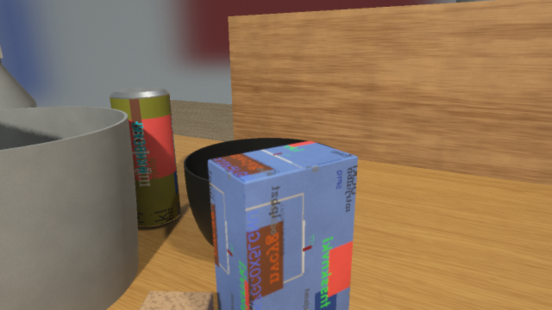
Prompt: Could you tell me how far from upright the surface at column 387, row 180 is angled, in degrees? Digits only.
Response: 90

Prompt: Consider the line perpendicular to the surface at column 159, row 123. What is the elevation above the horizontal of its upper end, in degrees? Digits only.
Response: 0

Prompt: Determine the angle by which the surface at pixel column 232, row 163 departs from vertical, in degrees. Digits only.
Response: 90

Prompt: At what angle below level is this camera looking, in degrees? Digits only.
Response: 17

